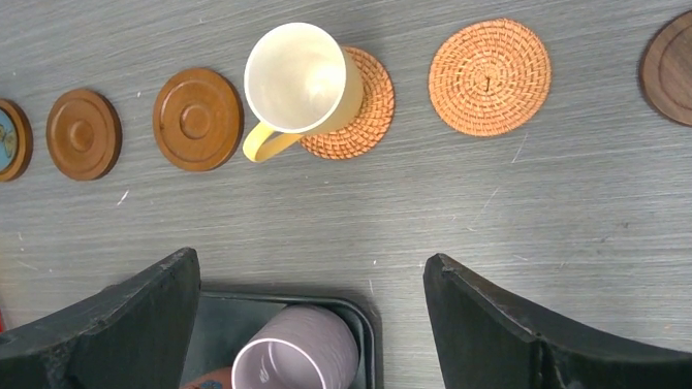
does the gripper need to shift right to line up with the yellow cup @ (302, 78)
no
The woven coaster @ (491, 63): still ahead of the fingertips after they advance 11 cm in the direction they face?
yes
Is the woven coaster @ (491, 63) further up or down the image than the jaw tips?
up
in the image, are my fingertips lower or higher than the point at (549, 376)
higher
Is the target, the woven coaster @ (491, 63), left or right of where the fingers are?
right
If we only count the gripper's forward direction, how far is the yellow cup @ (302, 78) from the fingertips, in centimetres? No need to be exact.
26 cm
